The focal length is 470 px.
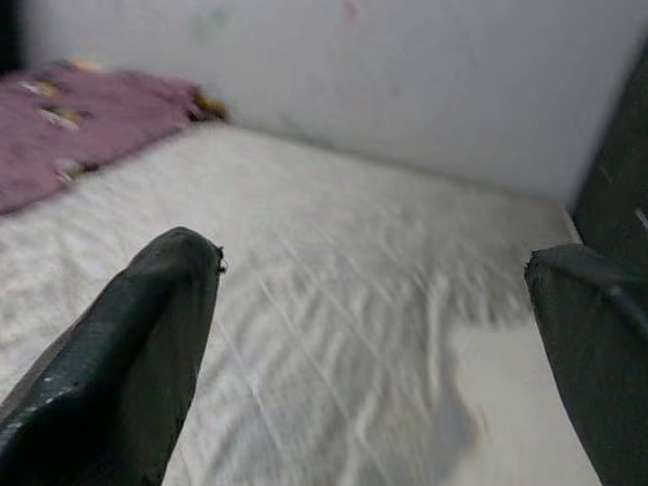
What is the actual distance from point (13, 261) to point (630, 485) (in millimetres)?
887

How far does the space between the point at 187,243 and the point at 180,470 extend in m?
0.490

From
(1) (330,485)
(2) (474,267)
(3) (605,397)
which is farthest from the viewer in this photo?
(2) (474,267)

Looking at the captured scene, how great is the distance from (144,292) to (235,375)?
1.912 feet

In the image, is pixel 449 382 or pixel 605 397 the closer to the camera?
pixel 605 397

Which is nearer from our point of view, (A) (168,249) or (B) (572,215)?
(A) (168,249)

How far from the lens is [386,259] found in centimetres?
91.9

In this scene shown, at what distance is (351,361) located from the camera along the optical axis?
675 millimetres

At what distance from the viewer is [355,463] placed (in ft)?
1.765

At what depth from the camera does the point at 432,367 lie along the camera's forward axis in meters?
0.687

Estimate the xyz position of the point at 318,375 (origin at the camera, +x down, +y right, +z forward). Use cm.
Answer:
(18.0, -0.8, 64.3)

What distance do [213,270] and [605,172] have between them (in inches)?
45.94

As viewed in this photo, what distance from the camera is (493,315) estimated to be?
810mm

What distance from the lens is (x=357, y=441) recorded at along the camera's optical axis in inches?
22.20

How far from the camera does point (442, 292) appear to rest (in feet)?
2.779

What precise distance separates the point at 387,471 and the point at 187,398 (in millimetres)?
511

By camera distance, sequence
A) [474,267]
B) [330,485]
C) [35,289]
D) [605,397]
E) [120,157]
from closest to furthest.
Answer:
[605,397]
[330,485]
[35,289]
[474,267]
[120,157]

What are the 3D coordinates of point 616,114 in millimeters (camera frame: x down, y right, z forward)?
(-299, 681, 1078)

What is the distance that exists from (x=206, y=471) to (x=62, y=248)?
1.646 feet

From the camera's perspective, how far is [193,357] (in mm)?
89

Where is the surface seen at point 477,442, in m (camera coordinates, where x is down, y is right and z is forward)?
(0.182, 0.140, 0.429)

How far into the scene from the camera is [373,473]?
1.743 feet

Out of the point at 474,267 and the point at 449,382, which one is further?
the point at 474,267
